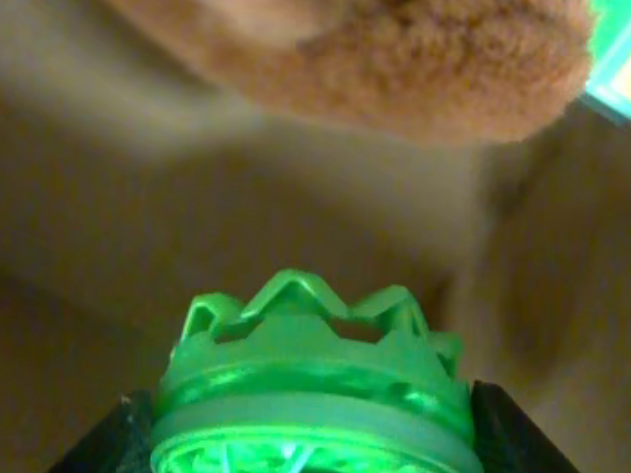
point (115, 366) further than 30 centimetres from cam
1. No
2. Yes
1.
What is the distance between the camera and point (69, 307)?
1. 6.4 centimetres
2. 10.5 centimetres
3. 17.3 centimetres
3.
Depth estimate for point (300, 241), please.
1. 17.0 centimetres
2. 8.0 centimetres
1.
Report the depth value at point (463, 222).
1. 8.6 centimetres
2. 17.2 centimetres
2.
How far back from the lens is point (512, 194)?
1. 40.0 centimetres
2. 16.8 centimetres
3. 25.9 centimetres
4. 61.8 centimetres
2.
